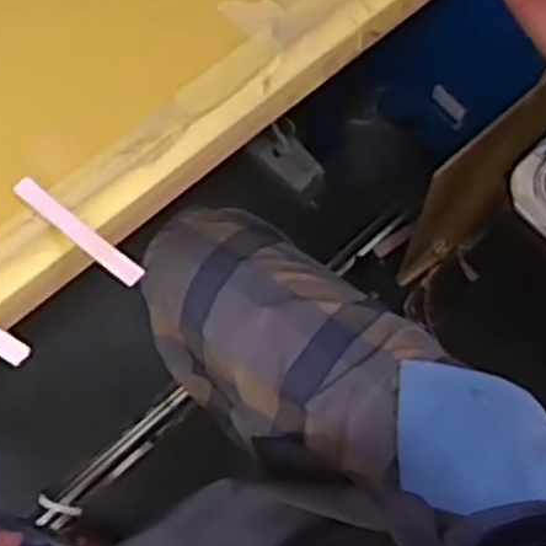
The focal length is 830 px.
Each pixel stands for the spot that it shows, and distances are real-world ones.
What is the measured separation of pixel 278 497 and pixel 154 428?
608 millimetres

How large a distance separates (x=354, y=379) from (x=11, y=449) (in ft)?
2.406

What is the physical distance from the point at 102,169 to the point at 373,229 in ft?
2.883

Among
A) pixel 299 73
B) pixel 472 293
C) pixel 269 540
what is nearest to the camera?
pixel 299 73

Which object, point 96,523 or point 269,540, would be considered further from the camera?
point 96,523

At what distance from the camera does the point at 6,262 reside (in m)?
0.421

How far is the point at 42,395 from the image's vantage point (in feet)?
3.922

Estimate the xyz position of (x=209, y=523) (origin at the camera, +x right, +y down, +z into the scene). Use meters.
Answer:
(-0.048, 0.191, 0.632)

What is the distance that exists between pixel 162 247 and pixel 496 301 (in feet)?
1.754

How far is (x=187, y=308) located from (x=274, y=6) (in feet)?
1.012

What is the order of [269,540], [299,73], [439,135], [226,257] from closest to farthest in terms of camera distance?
[299,73], [269,540], [226,257], [439,135]

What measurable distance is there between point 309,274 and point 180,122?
0.263 meters

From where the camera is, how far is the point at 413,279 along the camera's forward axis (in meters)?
1.249

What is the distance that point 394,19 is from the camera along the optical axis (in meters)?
0.477

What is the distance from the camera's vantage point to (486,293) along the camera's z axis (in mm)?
1087

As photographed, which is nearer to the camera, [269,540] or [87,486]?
[269,540]

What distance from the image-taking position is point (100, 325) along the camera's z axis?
1199 mm

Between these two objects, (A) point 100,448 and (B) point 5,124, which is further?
(A) point 100,448

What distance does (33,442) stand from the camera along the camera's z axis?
1.190m

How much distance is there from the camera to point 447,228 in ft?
3.439

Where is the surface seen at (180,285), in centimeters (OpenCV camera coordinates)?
(-7.8, 1.1, 70.7)

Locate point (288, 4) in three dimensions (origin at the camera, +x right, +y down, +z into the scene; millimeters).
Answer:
(9, -143, 455)

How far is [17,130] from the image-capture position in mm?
480
